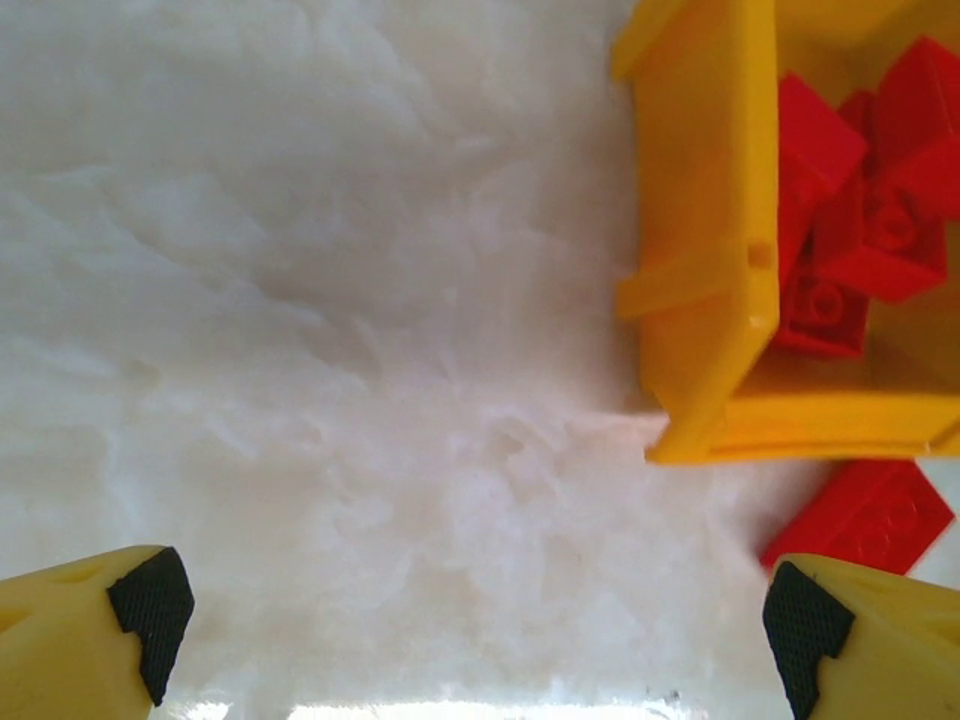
Teleop check — nudging the hand 30 cm forward, would it still be short of the red lego near (918, 96)? Yes or no? no
By how much, and which way, is the red lego near (918, 96) off to the side of the gripper? 13.2 cm to the right to line up with the red lego near (918, 96).
quick one: wrist camera frame, up or down for the fingers to point at the red lego near (918, 96) It has to go up to point at the red lego near (918, 96).
